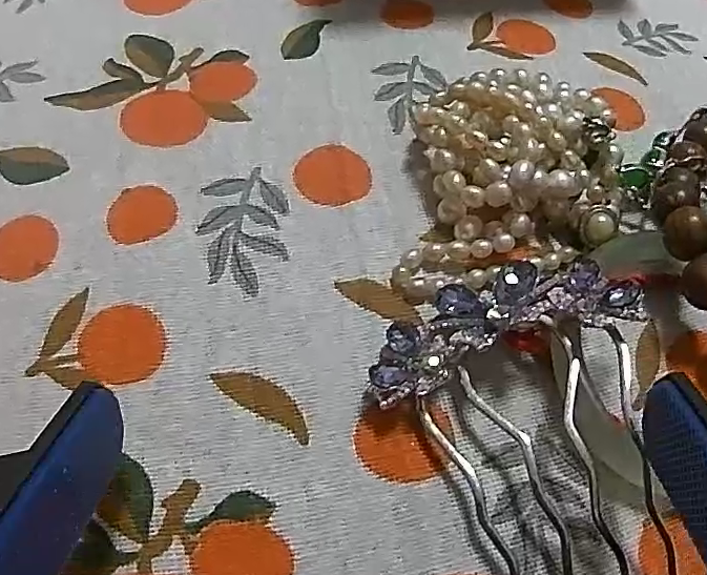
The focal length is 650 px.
[request] How far away from the viewer does the point at <654, 98> sit?
[reply] 200 millimeters
[request] Would the point at <373, 343> be farther from the viewpoint than the point at <122, 491>? True or false?
[reply] true
[request] What's the depth to the point at <668, 158>?
[reply] 169 millimeters
[request] Please report the distance between the lens and the point at <29, 132>.
[reply] 177 millimeters
[request] Less than 300 millimeters between the lens and the point at <470, 47>? True or false?
[reply] true
[request] Guess how far the point at <304, 76> is from the lens.
[reply] 195 millimeters
